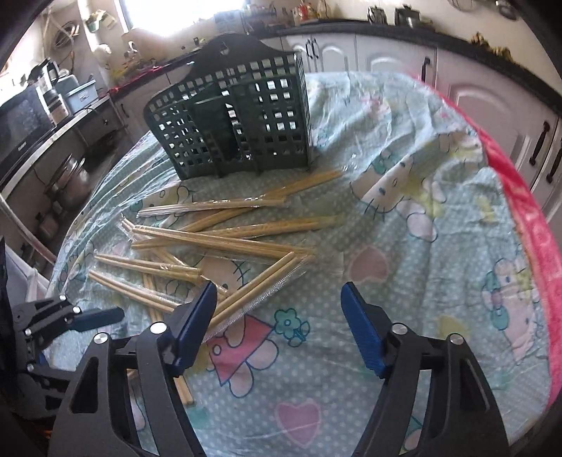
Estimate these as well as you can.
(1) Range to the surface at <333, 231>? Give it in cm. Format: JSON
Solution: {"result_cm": 17.0}
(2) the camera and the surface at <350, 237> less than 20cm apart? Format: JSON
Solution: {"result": true}
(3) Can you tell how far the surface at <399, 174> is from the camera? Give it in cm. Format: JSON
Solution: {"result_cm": 18.7}
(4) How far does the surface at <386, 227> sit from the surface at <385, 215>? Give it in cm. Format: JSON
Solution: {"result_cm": 1.3}
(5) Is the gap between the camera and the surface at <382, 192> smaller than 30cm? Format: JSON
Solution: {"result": true}
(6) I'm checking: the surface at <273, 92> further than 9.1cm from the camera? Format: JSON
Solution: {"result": true}
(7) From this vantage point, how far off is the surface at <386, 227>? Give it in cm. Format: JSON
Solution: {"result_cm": 16.2}
